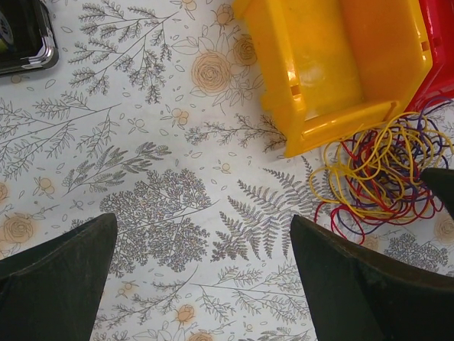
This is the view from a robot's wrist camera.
The lateral correction needed for the red plastic bin near 432,84 is to the right.
The yellow plastic bin near 345,64 sits 25.5cm from the gripper's fingertips.
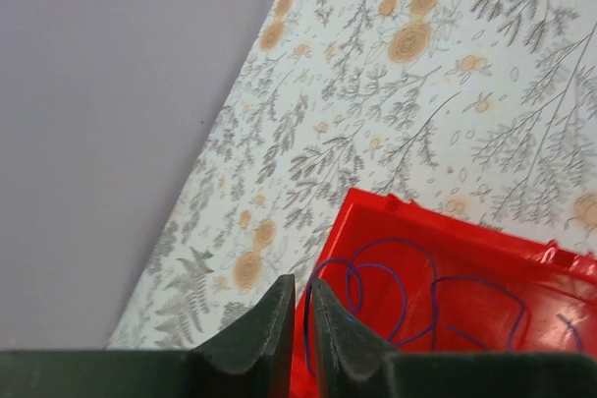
The lateral correction needed for the red plastic bin near 472,302 is to the right.
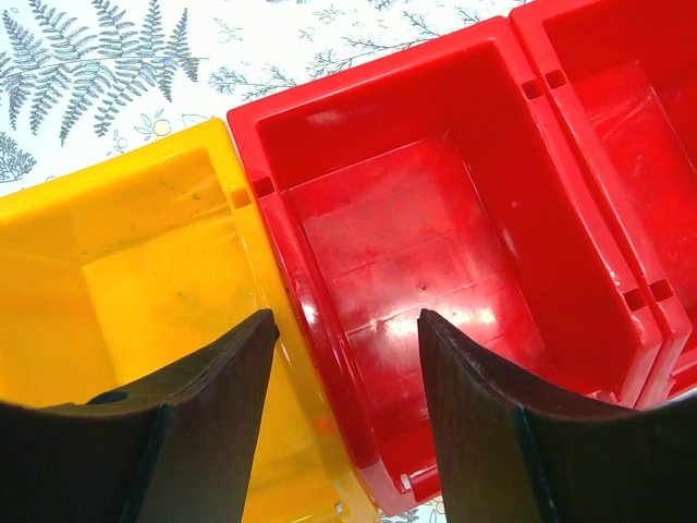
The lateral correction needed for the red plastic bin near 417,180 is to the right.
